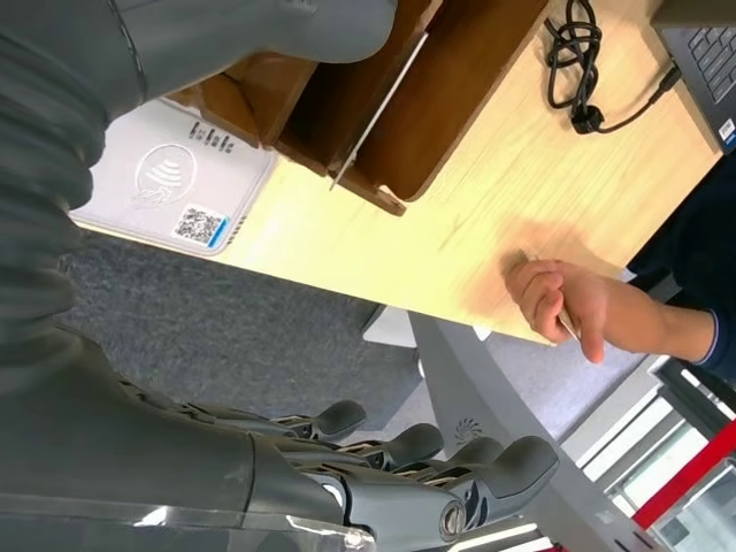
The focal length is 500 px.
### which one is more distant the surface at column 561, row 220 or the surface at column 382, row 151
The surface at column 561, row 220.

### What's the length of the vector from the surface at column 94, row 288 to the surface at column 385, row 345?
102.0 centimeters.

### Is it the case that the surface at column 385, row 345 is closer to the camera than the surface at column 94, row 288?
No.

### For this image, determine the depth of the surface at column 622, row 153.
46.5 centimeters.

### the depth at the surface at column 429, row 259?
44.2 centimeters.

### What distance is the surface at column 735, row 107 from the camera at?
47.5 centimeters.

